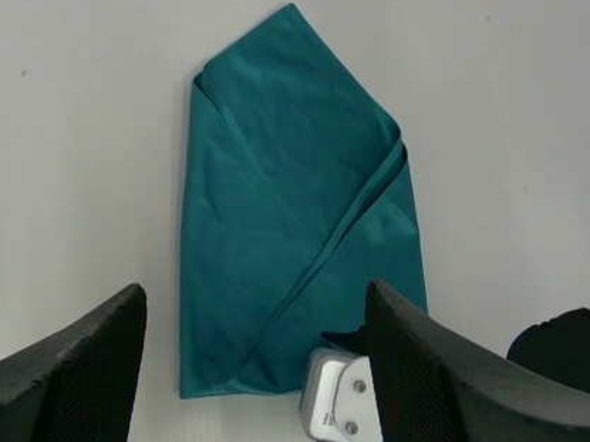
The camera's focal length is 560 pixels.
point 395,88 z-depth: 552 millimetres
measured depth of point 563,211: 621 millimetres
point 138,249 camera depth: 401 millimetres
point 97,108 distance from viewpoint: 411 millimetres
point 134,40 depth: 438 millimetres
